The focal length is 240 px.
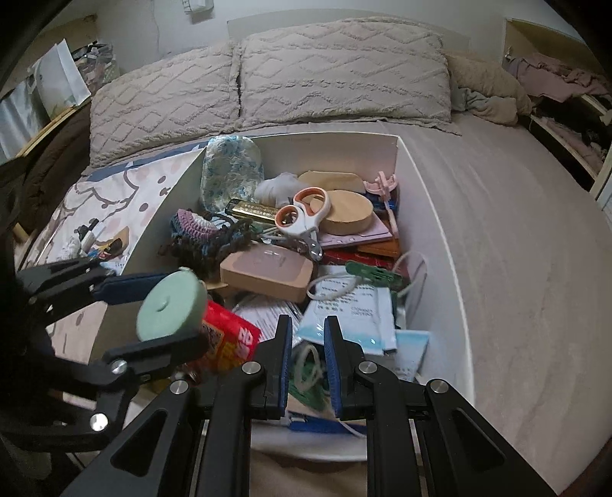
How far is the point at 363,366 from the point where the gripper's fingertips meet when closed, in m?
0.05

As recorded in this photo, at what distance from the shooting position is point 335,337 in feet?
0.33

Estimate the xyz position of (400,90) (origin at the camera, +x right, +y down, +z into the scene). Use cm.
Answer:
(26.4, -49.7, 50.7)

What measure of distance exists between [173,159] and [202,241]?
15.39 inches

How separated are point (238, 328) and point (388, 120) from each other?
65.9cm

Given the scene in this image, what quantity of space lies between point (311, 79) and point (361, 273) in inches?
24.61

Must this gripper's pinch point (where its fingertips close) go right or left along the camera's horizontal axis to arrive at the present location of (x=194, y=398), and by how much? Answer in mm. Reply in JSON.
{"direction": "left", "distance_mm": 40}

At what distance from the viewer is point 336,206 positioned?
0.24 m

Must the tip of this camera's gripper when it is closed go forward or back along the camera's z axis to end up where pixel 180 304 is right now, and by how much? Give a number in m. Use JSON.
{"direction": "back", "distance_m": 0.023}

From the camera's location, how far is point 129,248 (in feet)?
1.07

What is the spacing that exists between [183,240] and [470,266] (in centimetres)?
34.9

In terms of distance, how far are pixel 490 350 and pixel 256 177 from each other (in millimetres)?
359

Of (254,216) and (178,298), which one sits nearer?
(178,298)

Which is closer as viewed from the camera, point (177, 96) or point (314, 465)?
point (314, 465)

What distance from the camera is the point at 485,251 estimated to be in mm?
284

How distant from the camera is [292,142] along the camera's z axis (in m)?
0.27

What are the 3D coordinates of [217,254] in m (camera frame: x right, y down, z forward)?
(-0.082, -0.007, 0.203)

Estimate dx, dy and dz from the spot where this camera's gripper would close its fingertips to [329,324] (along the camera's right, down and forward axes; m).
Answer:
(0.009, -0.007, -0.019)

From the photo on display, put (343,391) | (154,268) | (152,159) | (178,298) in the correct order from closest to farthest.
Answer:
(343,391) → (178,298) → (154,268) → (152,159)

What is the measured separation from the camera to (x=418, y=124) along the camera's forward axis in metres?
0.55

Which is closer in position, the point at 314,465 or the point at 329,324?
the point at 329,324

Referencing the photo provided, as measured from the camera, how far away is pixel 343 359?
8.5cm

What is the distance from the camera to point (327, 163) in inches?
11.34

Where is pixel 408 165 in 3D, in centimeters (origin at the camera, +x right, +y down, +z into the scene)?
(10.6, -10.4, 22.0)

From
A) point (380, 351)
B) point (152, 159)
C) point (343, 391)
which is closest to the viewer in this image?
point (343, 391)

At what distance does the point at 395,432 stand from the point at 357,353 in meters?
0.04

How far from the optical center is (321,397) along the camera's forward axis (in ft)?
0.45
